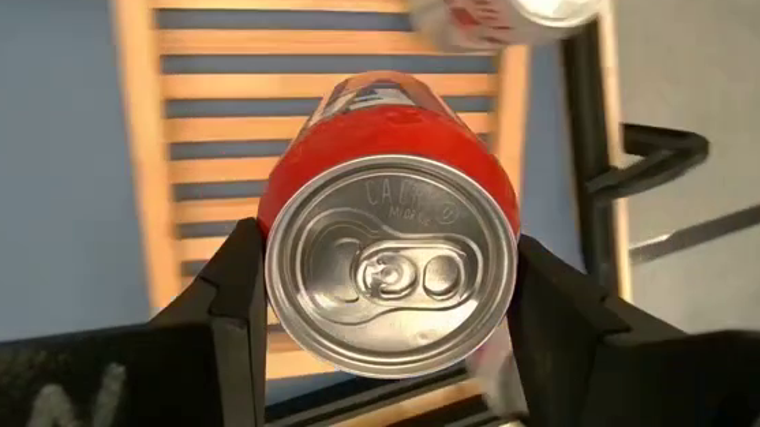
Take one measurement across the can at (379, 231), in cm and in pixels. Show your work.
True size ≈ 5.8 cm
Opposite edges: (292, 144), (486, 338)
Size in pixels = sqrt((486 - 292)^2 + (338 - 144)^2) = 274 px
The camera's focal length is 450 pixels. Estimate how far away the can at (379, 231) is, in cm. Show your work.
Distance = focal length * true size / size in pixels = 450 * 5.8 / 274 = 9.5 cm
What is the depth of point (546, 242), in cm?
35.1
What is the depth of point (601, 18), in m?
0.312
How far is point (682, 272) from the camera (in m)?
1.387
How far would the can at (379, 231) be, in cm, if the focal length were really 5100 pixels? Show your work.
Distance = focal length * true size / size in pixels = 5100 * 5.8 / 274 = 108.0 cm
